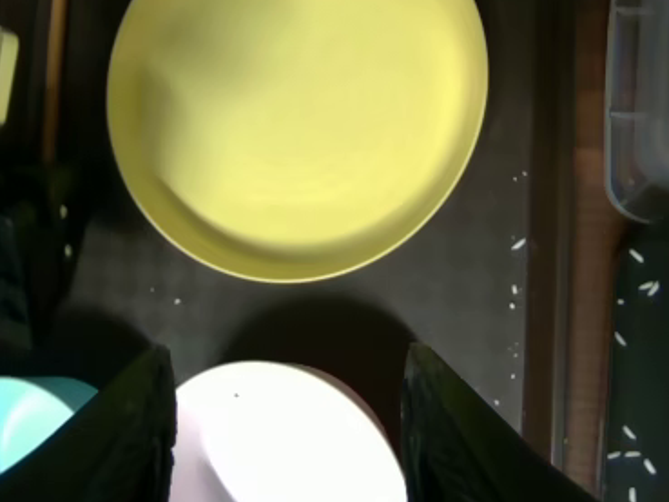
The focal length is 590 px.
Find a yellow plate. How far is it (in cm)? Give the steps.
Location: (300, 62)
Endpoints: (109, 86), (486, 86)
Size in the image = 486 - 109 = 377 px
Physical size ≈ 18.7 cm
Distance = focal length * physical size / size in the image = 590 * 18.7 / 377 = 29.3 cm
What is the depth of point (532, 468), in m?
0.058
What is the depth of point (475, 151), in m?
0.265
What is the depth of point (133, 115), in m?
0.309
